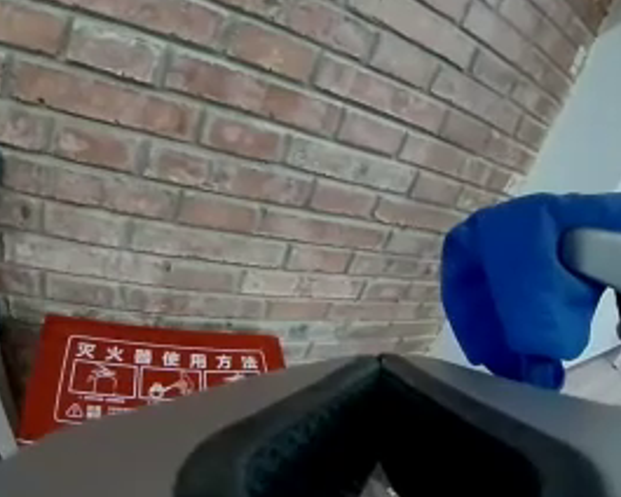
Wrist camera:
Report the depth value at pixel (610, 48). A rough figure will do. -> Somewhere near 51cm.
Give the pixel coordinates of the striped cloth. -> I'd need a view that shows the striped cloth, and this one doesn't.
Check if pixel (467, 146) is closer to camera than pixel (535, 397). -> no
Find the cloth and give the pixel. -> (537, 282)
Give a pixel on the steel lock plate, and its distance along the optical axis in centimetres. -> The camera can't see the steel lock plate from here.
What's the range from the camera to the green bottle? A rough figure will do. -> I don't see the green bottle anywhere in the frame.
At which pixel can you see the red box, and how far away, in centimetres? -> (144, 373), 48cm
